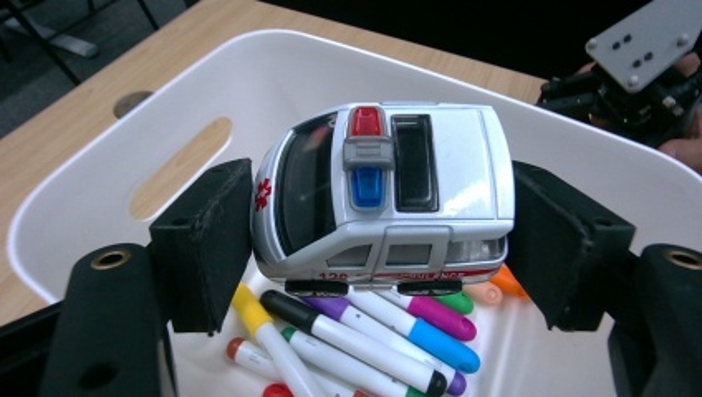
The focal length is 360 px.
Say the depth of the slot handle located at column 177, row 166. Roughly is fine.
0.34 m
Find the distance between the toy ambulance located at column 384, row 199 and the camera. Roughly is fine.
0.08 m
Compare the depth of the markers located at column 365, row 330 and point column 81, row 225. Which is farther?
The markers located at column 365, row 330
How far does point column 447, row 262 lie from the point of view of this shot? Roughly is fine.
0.09 m
